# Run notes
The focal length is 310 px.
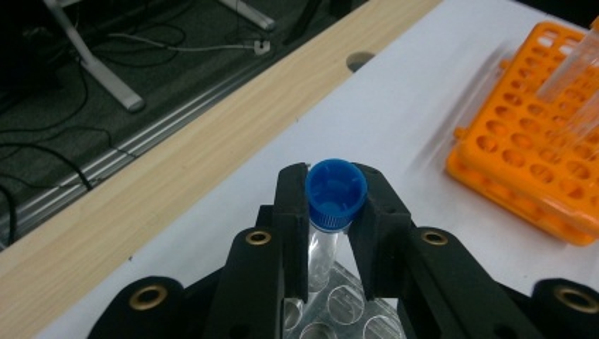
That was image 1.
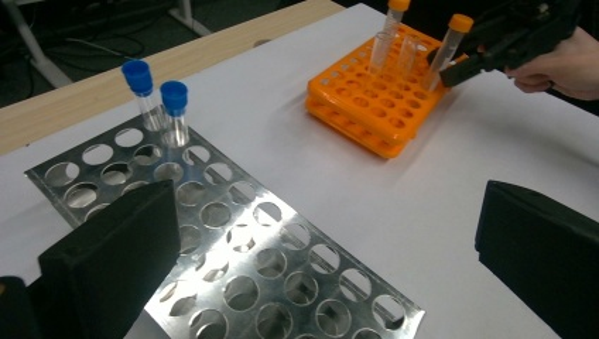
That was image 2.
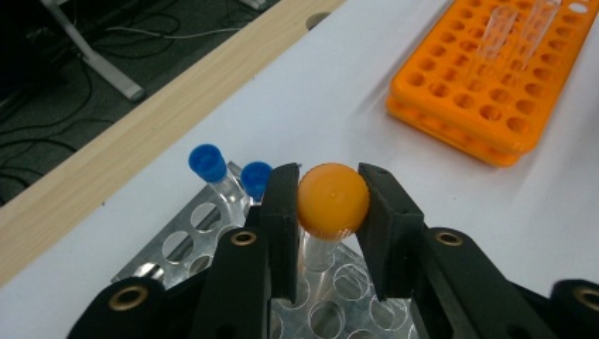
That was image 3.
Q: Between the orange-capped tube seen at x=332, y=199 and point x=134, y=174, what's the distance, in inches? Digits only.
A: 11.9
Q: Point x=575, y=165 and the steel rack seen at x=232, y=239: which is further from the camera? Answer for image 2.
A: point x=575, y=165
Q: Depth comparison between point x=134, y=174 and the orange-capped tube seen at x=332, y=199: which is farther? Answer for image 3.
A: point x=134, y=174
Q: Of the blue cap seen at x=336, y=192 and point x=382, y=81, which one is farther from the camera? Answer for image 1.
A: point x=382, y=81
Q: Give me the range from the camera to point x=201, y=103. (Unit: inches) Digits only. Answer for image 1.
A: 49.2
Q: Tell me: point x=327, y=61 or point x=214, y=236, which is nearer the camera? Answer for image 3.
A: point x=214, y=236
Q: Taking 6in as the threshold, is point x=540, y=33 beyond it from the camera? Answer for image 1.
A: Yep
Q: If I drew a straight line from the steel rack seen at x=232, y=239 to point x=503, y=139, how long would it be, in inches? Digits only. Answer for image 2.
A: 15.3
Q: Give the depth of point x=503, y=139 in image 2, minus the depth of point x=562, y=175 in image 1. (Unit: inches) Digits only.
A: 6.5
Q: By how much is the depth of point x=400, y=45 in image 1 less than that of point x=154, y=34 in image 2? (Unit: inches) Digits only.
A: 48.6
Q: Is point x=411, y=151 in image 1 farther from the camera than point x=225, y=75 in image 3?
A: Nope
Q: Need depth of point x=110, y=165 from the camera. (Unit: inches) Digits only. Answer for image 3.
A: 12.9
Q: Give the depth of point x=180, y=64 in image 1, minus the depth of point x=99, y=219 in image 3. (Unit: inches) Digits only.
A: 42.9
